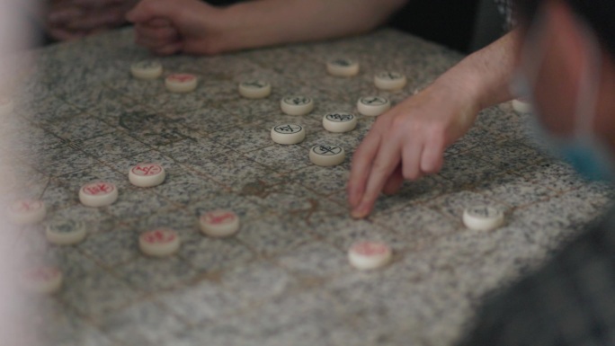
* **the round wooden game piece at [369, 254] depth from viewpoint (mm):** 1221
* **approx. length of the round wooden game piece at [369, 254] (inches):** 1.7
